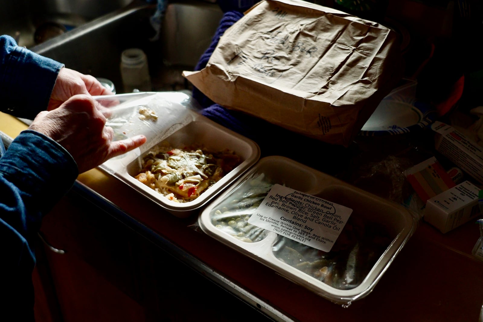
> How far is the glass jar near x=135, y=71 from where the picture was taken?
105.1 centimetres.
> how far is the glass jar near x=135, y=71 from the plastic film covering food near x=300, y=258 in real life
Close to 52.6 centimetres.
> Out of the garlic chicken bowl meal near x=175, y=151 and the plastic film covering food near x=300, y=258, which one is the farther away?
Farther: the garlic chicken bowl meal
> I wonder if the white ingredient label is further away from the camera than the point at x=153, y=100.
No
